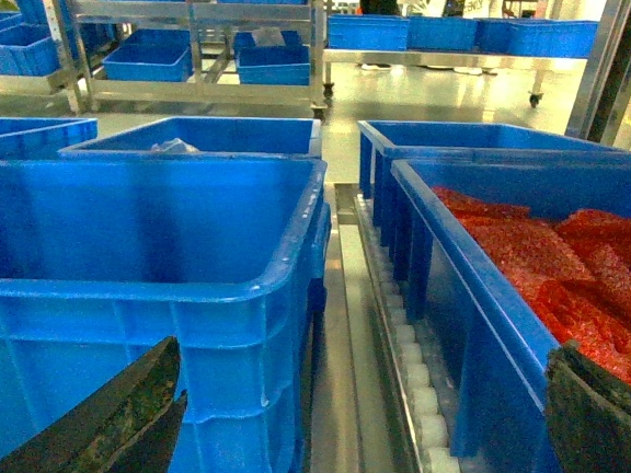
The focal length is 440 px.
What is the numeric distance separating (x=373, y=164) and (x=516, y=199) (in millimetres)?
316

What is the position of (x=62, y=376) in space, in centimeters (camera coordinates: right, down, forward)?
(-13.1, 7.3, 22.6)

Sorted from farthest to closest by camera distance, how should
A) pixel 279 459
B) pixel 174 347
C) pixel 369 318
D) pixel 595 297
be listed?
pixel 369 318 > pixel 595 297 > pixel 279 459 > pixel 174 347

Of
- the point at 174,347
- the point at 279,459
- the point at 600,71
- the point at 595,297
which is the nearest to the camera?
the point at 174,347

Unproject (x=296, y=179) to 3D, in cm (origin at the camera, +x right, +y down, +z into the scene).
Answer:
(-2.1, -6.6, 50.4)

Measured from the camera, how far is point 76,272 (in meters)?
0.574

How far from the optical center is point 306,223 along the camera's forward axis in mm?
305

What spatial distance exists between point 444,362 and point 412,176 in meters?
0.206

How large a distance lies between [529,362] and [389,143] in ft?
1.617

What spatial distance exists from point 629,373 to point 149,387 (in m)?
0.302

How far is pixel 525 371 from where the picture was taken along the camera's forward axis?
0.187 metres

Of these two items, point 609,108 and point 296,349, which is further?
point 609,108

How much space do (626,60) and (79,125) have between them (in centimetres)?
108.5

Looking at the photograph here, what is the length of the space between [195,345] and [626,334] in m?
0.333

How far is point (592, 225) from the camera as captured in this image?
49.7cm

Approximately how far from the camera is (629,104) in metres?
0.820

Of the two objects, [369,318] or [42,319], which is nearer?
[42,319]

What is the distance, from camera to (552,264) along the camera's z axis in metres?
0.438

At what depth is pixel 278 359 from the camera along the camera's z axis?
0.784 feet

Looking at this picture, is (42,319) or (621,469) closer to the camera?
(621,469)

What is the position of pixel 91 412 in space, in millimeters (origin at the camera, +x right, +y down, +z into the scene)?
(-38, 30, 73)

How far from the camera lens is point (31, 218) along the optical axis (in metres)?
0.549

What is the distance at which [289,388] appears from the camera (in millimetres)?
257
